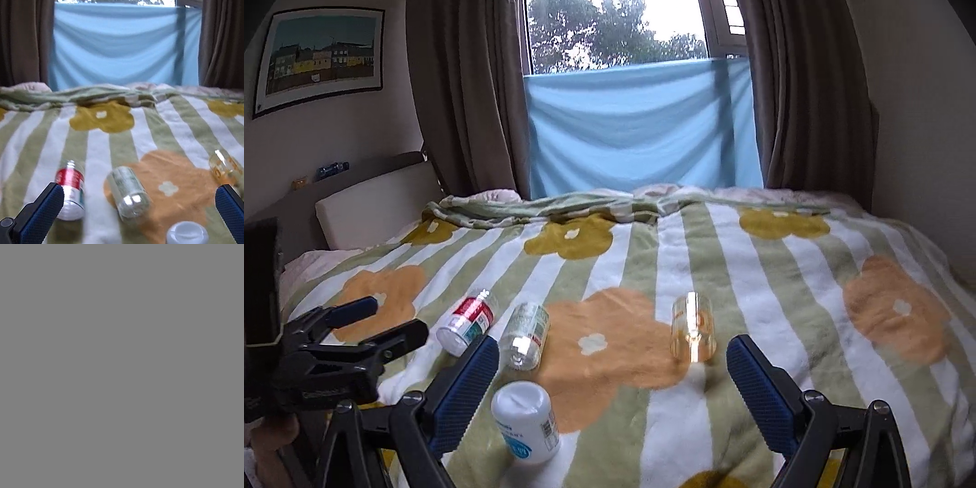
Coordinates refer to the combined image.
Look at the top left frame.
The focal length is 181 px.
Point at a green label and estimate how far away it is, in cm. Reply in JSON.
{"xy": [130, 193], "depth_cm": 29.5}
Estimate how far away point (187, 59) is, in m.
1.232
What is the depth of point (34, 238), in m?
0.066
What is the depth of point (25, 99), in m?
0.683
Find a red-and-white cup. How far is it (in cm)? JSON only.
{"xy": [70, 194], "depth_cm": 28.6}
